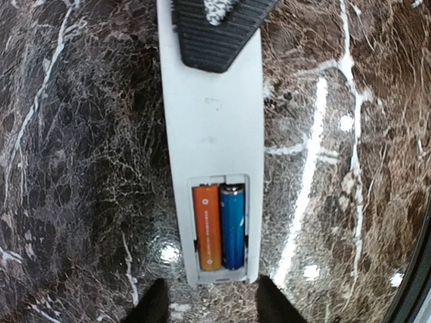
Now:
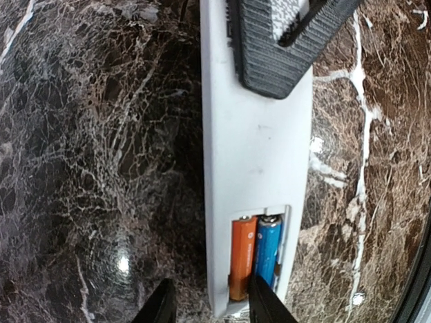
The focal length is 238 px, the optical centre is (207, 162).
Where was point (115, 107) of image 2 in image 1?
[143, 115]
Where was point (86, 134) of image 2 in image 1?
[123, 138]
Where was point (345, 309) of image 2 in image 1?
[350, 274]
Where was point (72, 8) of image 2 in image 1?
[97, 38]
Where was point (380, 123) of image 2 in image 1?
[372, 104]
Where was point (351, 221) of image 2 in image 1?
[348, 193]
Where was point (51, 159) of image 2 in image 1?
[98, 159]
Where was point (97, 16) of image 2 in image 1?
[118, 43]
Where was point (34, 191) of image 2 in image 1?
[86, 184]
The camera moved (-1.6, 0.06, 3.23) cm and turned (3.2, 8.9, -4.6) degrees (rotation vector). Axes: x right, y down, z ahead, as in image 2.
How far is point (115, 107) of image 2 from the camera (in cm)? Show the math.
Match in image 1: (143, 115)
Lens distortion: too large to triangulate
Depth ≈ 10.8 cm
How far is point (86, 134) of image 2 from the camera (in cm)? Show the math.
Match in image 1: (123, 138)
Lens distortion: too large to triangulate
Depth ≈ 10.6 cm
